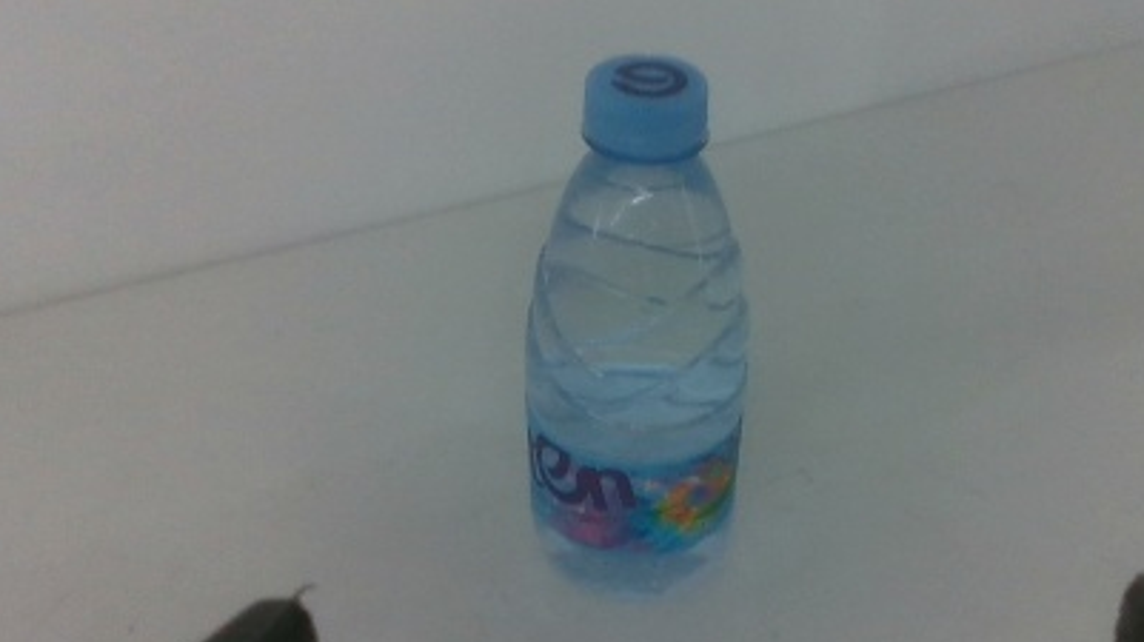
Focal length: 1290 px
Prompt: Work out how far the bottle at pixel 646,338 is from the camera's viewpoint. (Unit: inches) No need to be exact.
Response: Approximately 13 in.

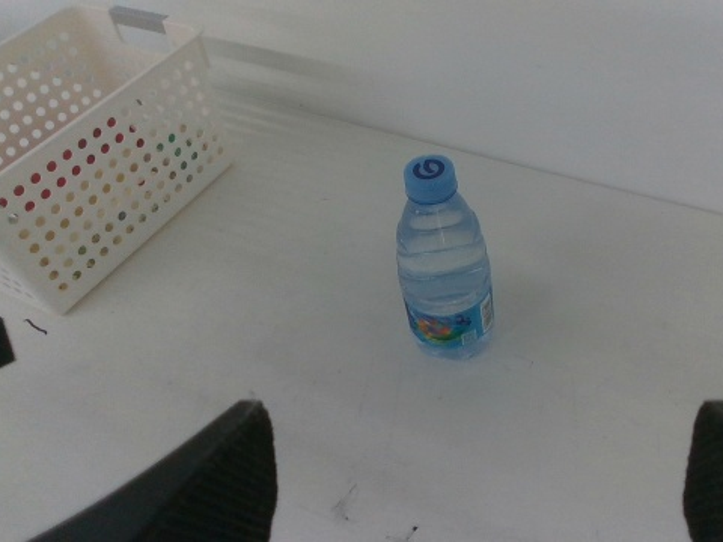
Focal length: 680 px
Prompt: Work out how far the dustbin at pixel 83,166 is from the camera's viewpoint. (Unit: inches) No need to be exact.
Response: Approximately 21 in.

